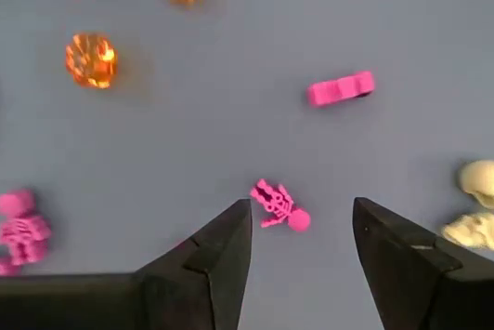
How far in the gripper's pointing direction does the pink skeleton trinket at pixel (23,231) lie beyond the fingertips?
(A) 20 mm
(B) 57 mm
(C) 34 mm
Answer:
(A)
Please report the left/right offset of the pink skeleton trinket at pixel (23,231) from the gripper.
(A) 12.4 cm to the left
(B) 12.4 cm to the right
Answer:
(A)
